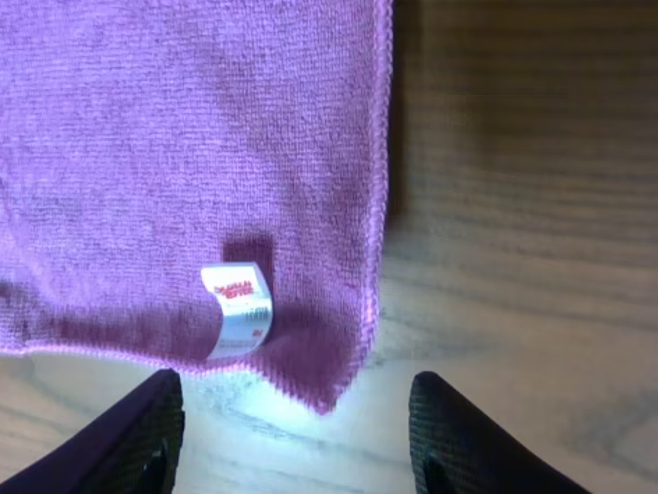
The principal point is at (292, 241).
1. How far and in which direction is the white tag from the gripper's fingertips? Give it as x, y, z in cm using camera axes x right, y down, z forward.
-2.0, -2.2, 5.9
